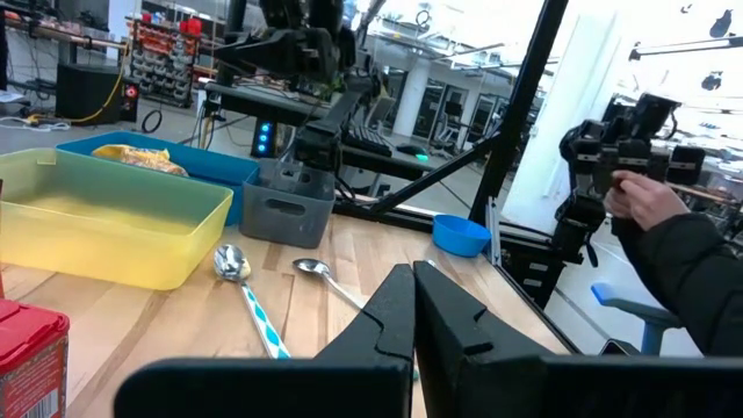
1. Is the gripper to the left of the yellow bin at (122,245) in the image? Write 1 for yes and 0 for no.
0
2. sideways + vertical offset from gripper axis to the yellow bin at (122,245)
25.5cm left; 9.8cm down
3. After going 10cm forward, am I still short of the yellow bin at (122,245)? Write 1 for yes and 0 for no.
1
